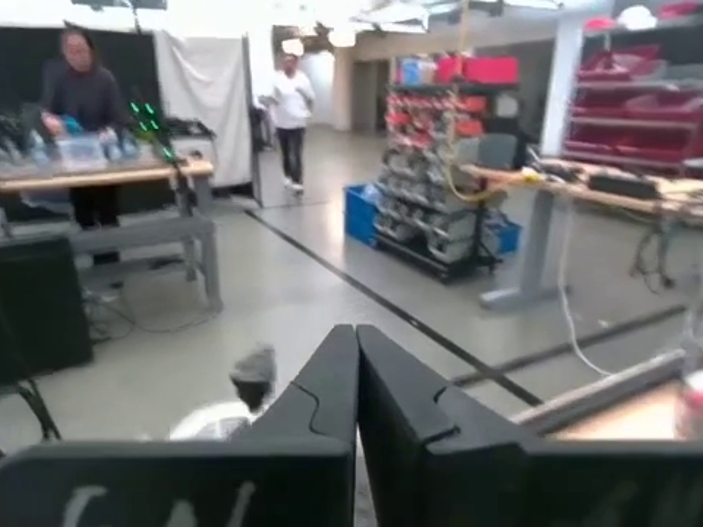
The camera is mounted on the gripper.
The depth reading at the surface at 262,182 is 547 centimeters.
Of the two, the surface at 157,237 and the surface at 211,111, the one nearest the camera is the surface at 157,237.
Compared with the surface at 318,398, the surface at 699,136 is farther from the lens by 409 centimeters.
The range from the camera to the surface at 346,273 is 330 centimeters.
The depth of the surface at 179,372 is 209 centimeters.
